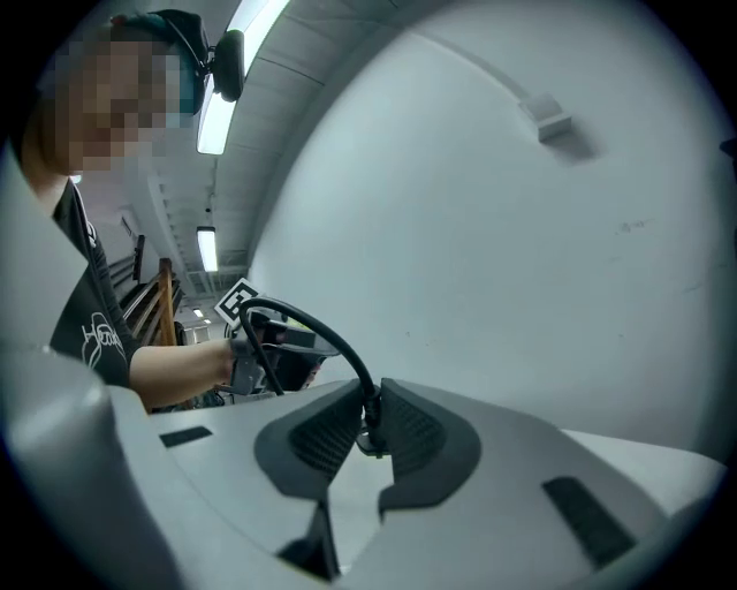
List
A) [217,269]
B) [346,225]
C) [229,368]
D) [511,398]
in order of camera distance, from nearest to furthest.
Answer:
[229,368], [511,398], [346,225], [217,269]

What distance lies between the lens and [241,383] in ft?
0.586

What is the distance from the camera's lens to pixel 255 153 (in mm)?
1166

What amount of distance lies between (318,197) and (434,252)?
0.702 metres

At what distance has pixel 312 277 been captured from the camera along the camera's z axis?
90.8 centimetres

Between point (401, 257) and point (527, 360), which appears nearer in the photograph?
point (527, 360)

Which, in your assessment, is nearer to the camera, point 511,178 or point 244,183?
point 511,178

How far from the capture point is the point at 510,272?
30.9 cm

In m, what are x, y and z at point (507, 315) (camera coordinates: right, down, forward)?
(0.297, 0.046, 0.320)

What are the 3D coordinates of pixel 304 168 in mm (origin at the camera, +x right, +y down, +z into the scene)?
(-416, -792, 922)

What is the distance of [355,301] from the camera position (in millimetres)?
671

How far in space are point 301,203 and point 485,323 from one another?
112.0 cm

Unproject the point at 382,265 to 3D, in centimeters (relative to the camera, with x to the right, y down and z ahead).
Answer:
(4.0, -9.2, 55.7)

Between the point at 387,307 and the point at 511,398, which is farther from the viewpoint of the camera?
the point at 387,307

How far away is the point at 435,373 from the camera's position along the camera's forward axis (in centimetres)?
45.2

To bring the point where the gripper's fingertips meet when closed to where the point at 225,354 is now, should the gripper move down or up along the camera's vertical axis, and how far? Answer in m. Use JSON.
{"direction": "down", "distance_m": 0.042}

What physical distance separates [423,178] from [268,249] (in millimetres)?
1638

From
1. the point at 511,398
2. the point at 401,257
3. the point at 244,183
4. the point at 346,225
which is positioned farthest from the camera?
the point at 244,183

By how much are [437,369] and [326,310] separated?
57.1 cm

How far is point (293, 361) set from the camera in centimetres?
22.2

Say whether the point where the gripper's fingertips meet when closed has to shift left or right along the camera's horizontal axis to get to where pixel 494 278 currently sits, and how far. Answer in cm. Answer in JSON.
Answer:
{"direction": "right", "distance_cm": 28.0}

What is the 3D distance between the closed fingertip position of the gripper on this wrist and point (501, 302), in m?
0.369

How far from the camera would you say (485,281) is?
350 millimetres

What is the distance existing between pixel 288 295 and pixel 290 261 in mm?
261

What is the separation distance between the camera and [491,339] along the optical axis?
1.139 feet

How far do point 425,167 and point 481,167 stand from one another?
0.156 m

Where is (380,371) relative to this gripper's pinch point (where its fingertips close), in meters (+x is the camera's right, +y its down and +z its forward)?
(0.044, 0.231, 0.500)
